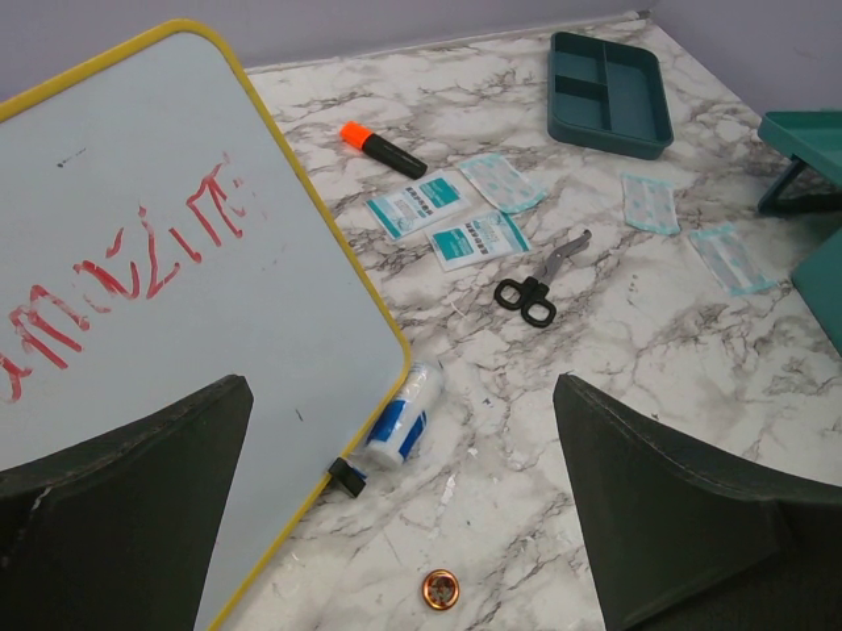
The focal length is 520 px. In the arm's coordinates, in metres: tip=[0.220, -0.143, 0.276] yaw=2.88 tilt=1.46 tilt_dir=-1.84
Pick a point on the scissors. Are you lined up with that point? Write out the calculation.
Scissors: at (530, 292)
Where the gripper would land, going straight down: (369, 549)
Gap right in the picture: about 0.142 m
Gap up in the picture: about 0.235 m
Picture right, in the arm's axes = (cos(yaw), sin(yaw)) = (cos(2.88), sin(2.88)) = (-0.966, 0.259)
Picture up, in the arm's axes = (-sin(yaw), cos(yaw)) = (-0.259, -0.966)
Move = gap right * picture right + gap up * picture up = 0.142 * (-0.966, 0.259) + 0.235 * (-0.259, -0.966) = (-0.198, -0.190) m
New position = tip + move = (0.220, -0.143) + (-0.198, -0.190) = (0.022, -0.333) m
Length of the move = sqrt((-0.198)^2 + (-0.190)^2) = 0.274 m
Lined up (within 0.02 m)? 0.274 >= 0.02, so no
